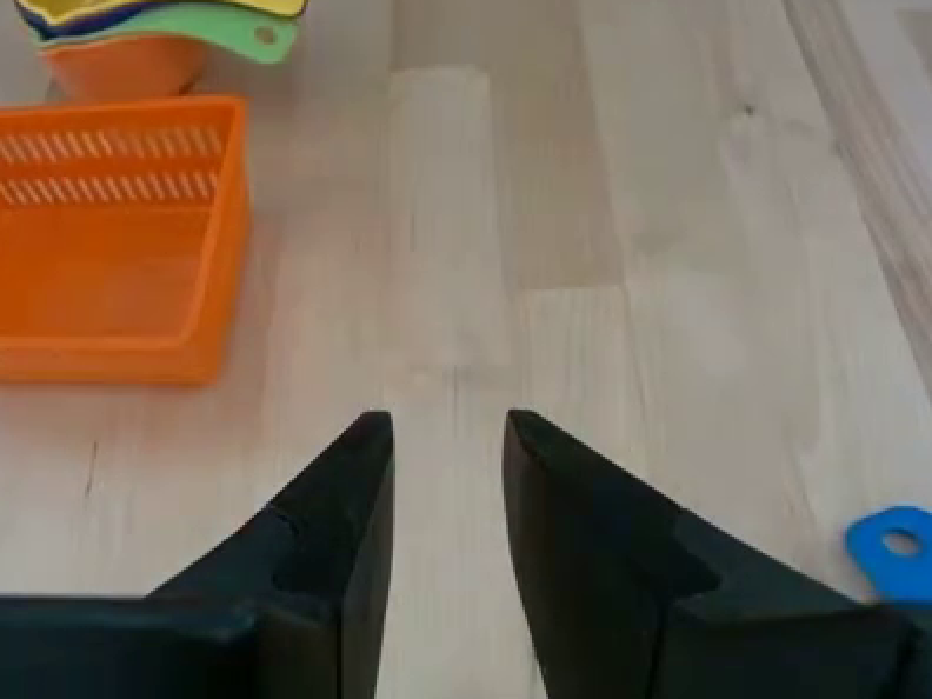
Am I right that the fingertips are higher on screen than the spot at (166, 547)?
Yes

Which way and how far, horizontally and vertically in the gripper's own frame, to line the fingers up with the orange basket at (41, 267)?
Left 6.4 inches, down 1.8 inches

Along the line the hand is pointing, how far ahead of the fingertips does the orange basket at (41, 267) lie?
Approx. 9.2 inches

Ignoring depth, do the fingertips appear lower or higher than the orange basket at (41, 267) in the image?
Lower

